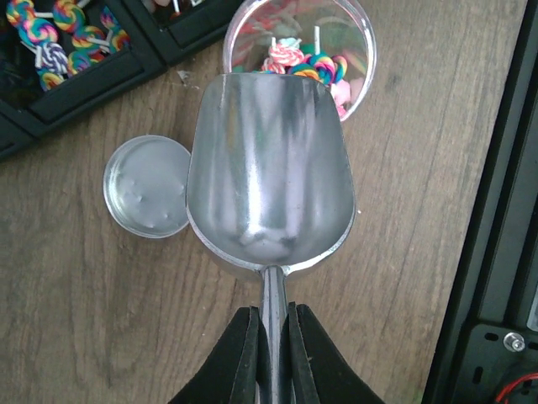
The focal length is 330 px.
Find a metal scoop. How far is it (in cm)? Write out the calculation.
Location: (269, 168)
Endpoints: (199, 238), (345, 238)
Size in pixels = 345 - 199 = 146 px
True size ≈ 4.6 cm
Depth = focal length * true size / size in pixels = 330 * 4.6 / 146 = 10.4 cm
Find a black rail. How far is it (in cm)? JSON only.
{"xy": [496, 252], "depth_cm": 27.3}
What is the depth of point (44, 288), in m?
0.305
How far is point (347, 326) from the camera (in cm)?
28.8
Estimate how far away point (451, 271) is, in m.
0.278
